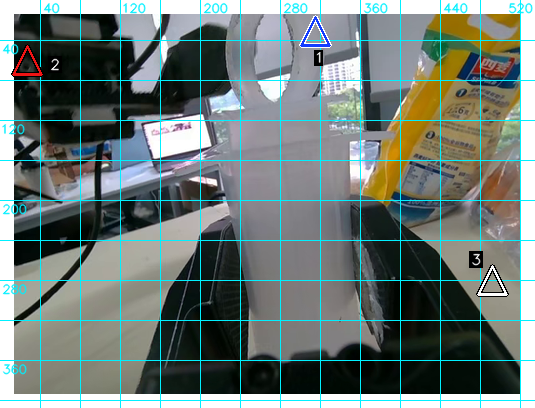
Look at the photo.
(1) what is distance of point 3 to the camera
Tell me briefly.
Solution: I'd estimate 10.2 inches.
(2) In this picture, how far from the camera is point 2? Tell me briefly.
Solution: It's roughly 5.3 inches from the lens.
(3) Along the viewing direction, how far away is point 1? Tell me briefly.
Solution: It's 3.0 inches away.
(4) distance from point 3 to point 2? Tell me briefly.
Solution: roughly 13.5 inches
